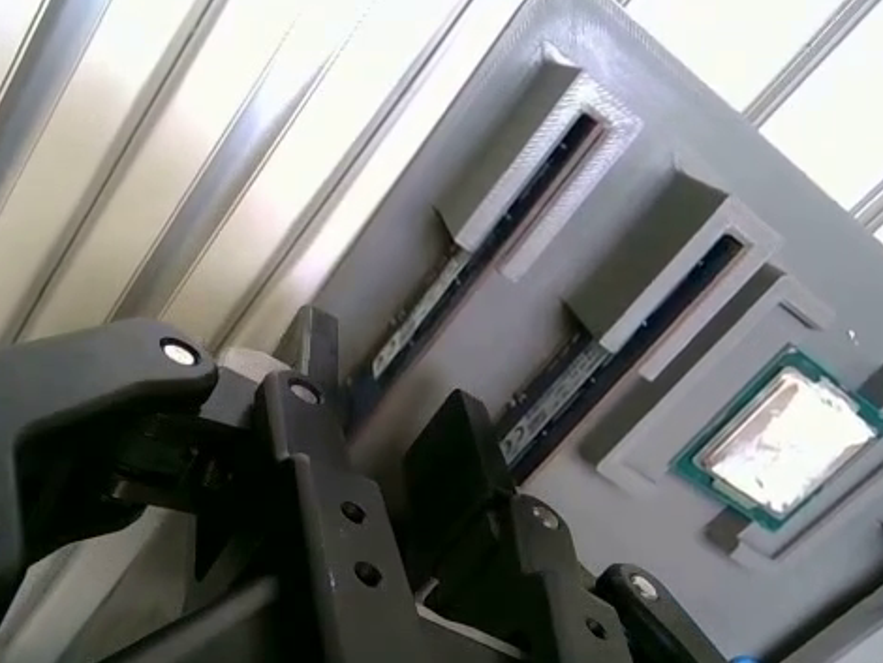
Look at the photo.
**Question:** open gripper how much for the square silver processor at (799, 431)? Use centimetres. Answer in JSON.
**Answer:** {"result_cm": 3.2}

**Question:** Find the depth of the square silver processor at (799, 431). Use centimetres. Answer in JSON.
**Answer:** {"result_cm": 16.7}

